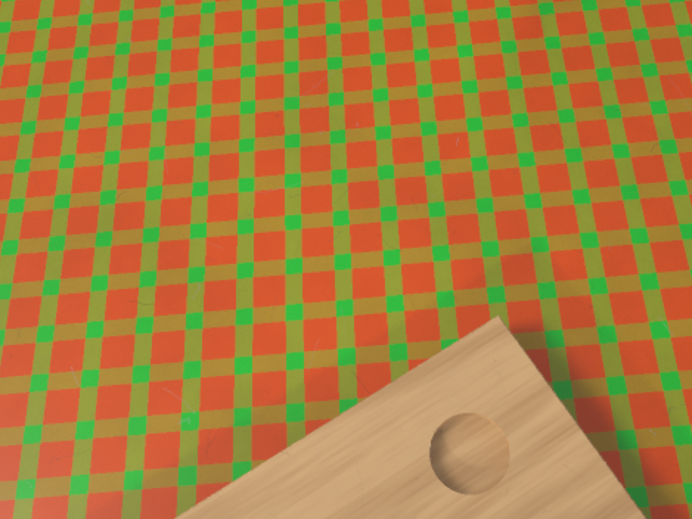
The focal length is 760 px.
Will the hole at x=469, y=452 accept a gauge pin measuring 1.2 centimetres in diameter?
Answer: Yes.
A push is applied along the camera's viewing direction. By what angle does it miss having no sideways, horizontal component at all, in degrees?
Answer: 25 degrees.
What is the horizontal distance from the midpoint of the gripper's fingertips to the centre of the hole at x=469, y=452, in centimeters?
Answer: 5.2 centimetres.
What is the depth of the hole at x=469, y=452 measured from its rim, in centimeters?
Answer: 0.4 centimetres.
